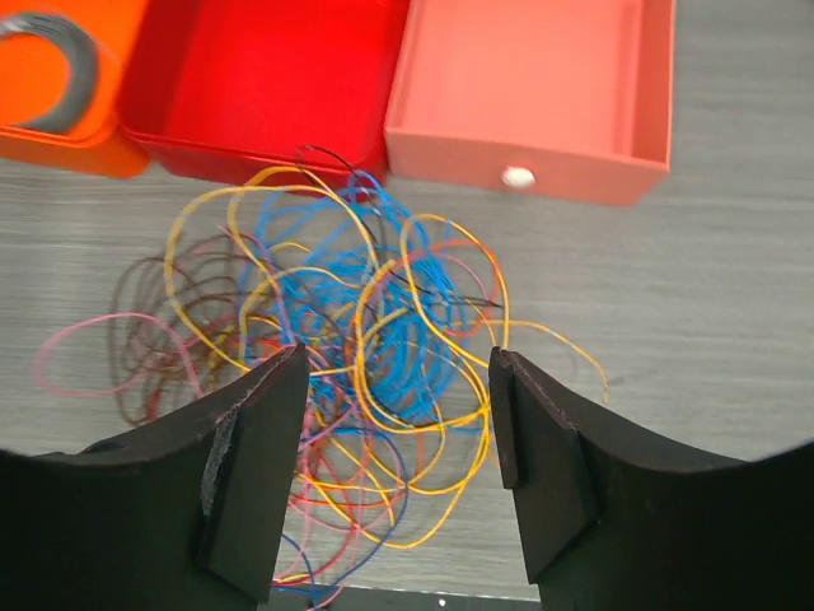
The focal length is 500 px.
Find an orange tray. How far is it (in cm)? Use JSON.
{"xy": [550, 88], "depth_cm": 39.3}
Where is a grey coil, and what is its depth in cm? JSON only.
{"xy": [57, 31], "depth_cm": 40.6}
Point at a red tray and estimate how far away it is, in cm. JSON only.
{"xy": [233, 83], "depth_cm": 40.1}
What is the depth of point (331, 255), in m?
0.373
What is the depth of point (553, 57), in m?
0.398
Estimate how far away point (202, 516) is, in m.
0.077
